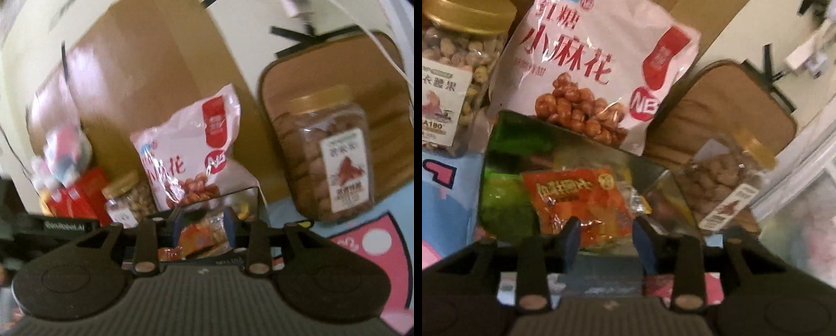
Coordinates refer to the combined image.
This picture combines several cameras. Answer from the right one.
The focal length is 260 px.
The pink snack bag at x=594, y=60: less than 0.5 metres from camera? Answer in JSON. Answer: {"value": true}
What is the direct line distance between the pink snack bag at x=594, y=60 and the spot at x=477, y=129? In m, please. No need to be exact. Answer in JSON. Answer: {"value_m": 0.14}
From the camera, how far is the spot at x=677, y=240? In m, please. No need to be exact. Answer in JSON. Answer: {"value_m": 0.10}
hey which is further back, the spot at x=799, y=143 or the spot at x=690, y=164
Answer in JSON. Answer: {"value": "spot at x=799, y=143"}
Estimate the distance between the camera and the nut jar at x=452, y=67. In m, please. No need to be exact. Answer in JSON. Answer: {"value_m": 0.16}
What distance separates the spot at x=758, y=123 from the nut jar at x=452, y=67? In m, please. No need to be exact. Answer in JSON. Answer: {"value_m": 0.49}
